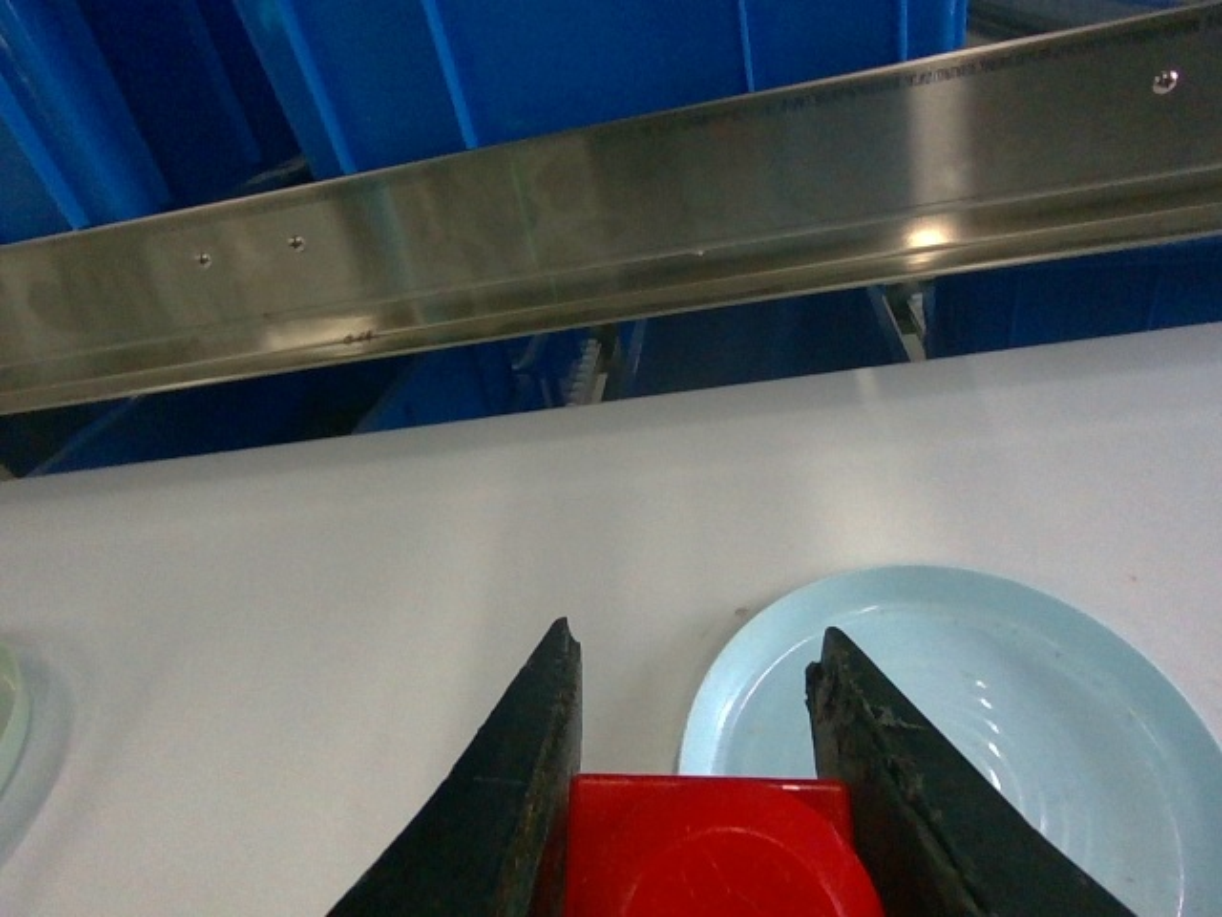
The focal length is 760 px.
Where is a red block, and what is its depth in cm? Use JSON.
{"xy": [697, 849], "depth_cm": 6.8}
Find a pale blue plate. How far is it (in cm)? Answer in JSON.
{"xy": [1030, 705], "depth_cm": 29.1}
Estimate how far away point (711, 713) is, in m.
0.305
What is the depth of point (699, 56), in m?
0.331
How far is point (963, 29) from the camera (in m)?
0.318
